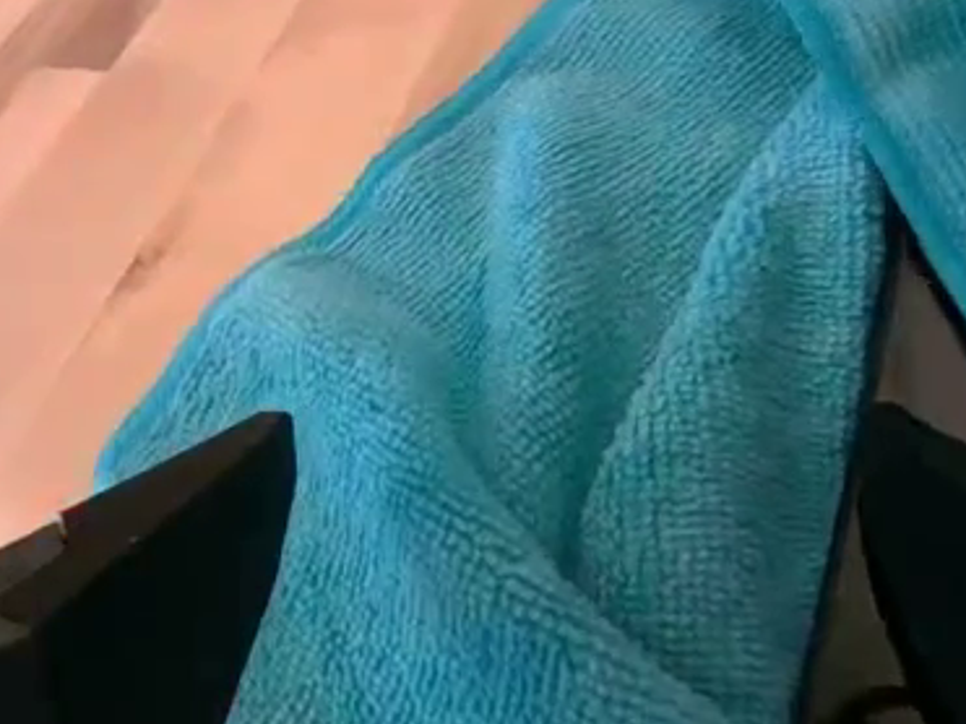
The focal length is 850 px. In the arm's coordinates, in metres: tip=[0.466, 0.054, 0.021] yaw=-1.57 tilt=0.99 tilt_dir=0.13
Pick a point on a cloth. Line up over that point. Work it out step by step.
Cloth: pixel (555, 337)
Spot straight below the gripper: (585, 483)
Error right in the picture ≈ -0.003 m
Error up in the picture ≈ 0.024 m
Picture right, in the arm's axes = (cos(yaw), sin(yaw)) = (cos(-1.57), sin(-1.57)) = (0.001, -1.000)
Picture up, in the arm's axes = (-sin(yaw), cos(yaw)) = (1.000, 0.001)
Move = error right · picture right + error up · picture up = -0.003 · (0.001, -1.000) + 0.024 · (1.000, 0.001) = (0.024, 0.003) m
New position = tip + move = (0.466, 0.054) + (0.024, 0.003) = (0.490, 0.057) m
Distance to move = √(0.024² + 0.003²) = 0.024 m
Lined up already (within 0.02 m)? 0.024 ≥ 0.02, so no
